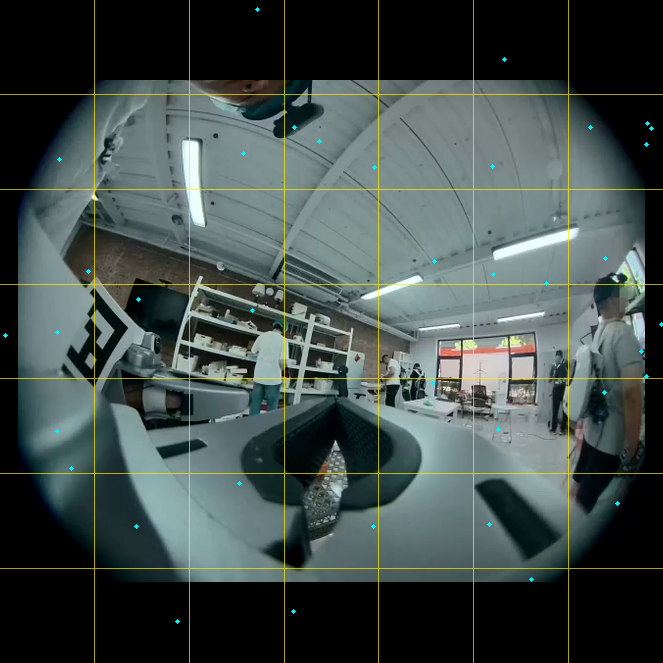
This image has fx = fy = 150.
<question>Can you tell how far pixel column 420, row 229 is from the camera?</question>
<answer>157 centimetres</answer>
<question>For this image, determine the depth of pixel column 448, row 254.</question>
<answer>180 centimetres</answer>
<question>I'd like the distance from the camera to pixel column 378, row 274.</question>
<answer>274 centimetres</answer>
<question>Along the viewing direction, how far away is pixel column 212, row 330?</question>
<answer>228 centimetres</answer>
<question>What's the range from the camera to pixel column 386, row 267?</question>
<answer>250 centimetres</answer>
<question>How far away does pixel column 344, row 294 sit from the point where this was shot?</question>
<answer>383 centimetres</answer>
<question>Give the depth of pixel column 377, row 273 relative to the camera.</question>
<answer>271 centimetres</answer>
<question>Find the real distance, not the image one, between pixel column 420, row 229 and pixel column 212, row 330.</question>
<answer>372 centimetres</answer>
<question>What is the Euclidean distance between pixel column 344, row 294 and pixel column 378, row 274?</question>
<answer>126 centimetres</answer>
